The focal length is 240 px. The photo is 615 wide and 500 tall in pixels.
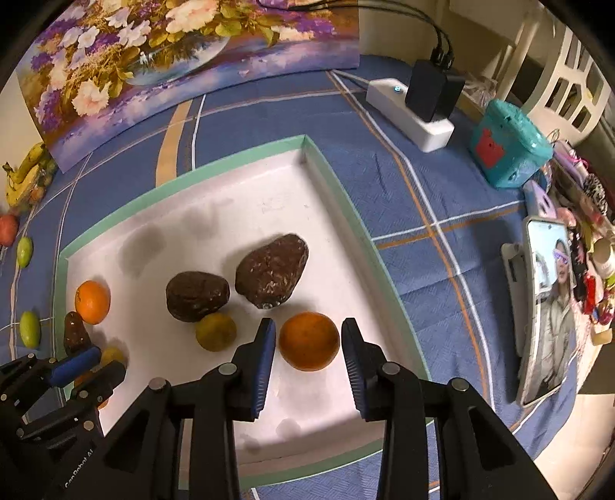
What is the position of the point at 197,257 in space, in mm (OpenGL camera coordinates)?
(-85, 5, -170)

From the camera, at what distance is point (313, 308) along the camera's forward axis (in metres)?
0.155

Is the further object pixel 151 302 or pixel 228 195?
pixel 228 195

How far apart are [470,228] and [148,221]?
29.8cm

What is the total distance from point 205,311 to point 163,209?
0.372 ft

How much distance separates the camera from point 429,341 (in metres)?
0.145

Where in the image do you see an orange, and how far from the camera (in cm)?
(309, 341), 11.0 cm

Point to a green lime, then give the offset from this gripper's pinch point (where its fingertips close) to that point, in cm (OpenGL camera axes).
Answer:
[215,332], offset (-5.6, -0.4, -0.1)

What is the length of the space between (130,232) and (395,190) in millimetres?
251

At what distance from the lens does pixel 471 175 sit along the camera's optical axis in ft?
0.644

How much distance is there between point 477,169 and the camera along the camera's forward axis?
200mm

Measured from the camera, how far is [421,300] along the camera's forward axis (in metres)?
0.156

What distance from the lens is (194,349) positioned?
14.6 centimetres

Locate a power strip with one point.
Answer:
(408, 114)

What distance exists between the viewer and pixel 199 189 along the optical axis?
7.18 inches

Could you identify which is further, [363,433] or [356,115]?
[356,115]

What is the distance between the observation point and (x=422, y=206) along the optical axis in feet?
0.595

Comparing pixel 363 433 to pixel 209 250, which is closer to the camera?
pixel 363 433

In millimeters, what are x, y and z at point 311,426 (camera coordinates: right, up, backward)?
(3, -106, -127)

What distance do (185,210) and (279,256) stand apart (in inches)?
4.35
